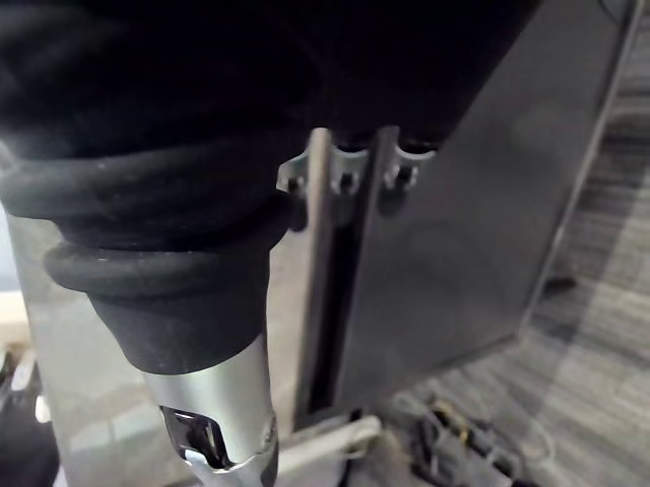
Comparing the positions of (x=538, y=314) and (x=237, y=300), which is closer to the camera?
(x=237, y=300)

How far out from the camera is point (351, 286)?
0.245 m

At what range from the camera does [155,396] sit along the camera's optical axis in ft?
0.248

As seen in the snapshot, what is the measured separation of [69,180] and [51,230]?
4.90 inches

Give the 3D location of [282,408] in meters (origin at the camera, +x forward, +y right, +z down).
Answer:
(0.264, -0.030, 0.134)

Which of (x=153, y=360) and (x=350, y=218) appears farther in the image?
(x=350, y=218)

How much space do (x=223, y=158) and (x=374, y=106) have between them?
0.042 meters

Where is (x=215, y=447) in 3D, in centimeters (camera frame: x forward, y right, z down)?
(8.1, -2.7, 5.2)

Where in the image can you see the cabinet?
(478, 204)

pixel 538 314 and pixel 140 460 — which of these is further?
pixel 538 314

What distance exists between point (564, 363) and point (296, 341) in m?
0.532

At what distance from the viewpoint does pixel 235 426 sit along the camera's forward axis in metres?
0.080

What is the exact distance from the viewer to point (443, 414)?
72.5 cm

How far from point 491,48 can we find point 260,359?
91 millimetres

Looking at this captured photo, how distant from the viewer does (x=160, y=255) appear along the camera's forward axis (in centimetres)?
5.8

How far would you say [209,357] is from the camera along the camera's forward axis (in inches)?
2.74

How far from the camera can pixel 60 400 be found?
16.4 cm

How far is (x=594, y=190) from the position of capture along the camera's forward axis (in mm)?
460
